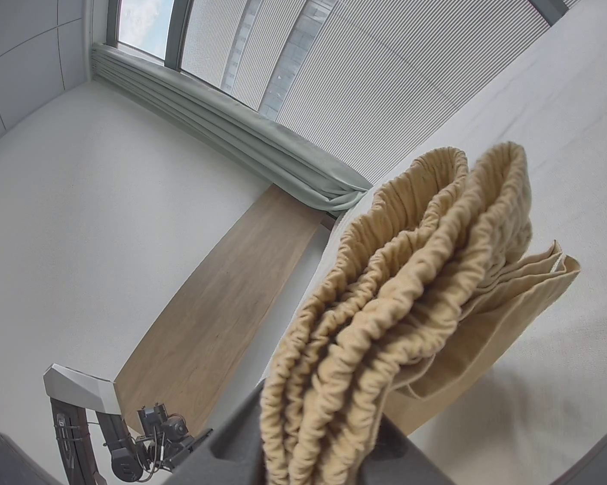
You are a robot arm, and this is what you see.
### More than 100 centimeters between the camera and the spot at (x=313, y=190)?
yep

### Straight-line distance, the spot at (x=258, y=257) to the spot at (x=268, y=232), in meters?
approx. 0.168 meters

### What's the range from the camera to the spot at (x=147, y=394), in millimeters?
approx. 632 millimeters

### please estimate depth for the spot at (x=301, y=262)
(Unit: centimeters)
approx. 120.8 centimeters

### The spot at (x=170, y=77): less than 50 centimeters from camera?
nope

